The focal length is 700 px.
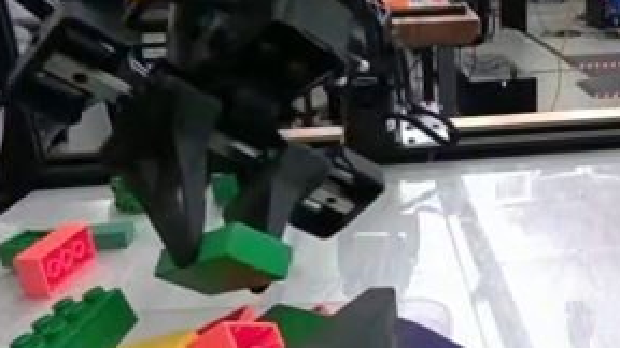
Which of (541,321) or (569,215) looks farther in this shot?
(569,215)

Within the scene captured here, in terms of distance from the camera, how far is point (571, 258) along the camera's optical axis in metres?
0.50

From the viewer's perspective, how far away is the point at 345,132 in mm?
758

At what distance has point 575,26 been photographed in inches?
170.83

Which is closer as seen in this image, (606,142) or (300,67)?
(300,67)

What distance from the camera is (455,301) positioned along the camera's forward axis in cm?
46.7

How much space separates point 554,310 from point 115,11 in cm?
30.6

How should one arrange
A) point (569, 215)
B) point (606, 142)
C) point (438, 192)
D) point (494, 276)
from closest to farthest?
point (494, 276)
point (569, 215)
point (438, 192)
point (606, 142)

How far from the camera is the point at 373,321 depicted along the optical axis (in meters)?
0.09

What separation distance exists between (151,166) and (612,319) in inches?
11.27

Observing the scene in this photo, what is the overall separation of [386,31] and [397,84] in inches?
2.42

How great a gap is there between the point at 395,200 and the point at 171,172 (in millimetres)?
373

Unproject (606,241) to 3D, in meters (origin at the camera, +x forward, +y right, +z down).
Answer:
(0.525, 0.231, 0.053)

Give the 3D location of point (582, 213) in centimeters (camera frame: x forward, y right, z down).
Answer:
(58.3, 23.4, 3.4)

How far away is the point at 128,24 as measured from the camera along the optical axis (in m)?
0.33

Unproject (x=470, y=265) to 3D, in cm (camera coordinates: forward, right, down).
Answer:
(51.8, 12.0, 6.8)

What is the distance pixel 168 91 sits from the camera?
0.33 meters

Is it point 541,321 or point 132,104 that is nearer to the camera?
point 132,104

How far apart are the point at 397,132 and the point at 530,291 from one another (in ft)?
1.10

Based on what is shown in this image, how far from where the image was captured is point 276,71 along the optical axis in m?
0.35

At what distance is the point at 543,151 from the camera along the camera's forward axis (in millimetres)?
758

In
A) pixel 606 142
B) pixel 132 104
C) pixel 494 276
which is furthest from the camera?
pixel 606 142

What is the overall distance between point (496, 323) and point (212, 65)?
0.770 ft
